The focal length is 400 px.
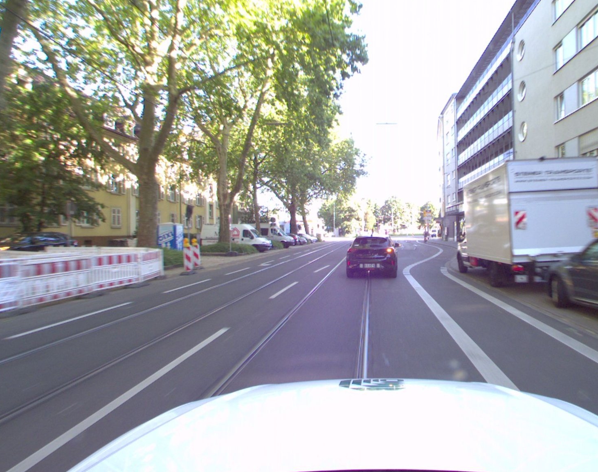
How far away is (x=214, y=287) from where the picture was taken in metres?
12.2

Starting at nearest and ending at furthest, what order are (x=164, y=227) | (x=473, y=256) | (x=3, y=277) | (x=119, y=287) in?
(x=3, y=277), (x=473, y=256), (x=119, y=287), (x=164, y=227)

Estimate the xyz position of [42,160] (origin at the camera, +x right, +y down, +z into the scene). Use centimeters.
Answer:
(-1393, -422, 2494)

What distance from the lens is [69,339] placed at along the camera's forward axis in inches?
264

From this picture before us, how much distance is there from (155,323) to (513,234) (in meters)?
7.62

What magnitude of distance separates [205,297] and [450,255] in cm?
1788

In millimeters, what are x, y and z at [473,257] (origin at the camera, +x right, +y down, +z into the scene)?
(5825, 709, 12344)

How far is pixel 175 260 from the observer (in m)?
20.0

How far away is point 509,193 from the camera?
8.52m

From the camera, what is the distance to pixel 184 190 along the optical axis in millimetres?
50900

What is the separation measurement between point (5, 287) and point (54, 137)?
58.9ft

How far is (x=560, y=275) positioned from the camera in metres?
6.83

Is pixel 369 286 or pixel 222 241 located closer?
pixel 369 286

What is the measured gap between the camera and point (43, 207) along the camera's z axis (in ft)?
89.0

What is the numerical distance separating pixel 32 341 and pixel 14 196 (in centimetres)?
2496

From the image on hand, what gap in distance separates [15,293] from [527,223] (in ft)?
40.0

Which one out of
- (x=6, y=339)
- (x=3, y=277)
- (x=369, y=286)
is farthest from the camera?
(x=369, y=286)

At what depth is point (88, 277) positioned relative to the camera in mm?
11566

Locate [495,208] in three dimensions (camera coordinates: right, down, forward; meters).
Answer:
(5.07, -0.71, 9.43)

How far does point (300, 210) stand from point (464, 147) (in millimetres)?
32964

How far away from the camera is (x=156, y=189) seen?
826 inches

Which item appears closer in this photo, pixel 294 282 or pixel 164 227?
pixel 294 282
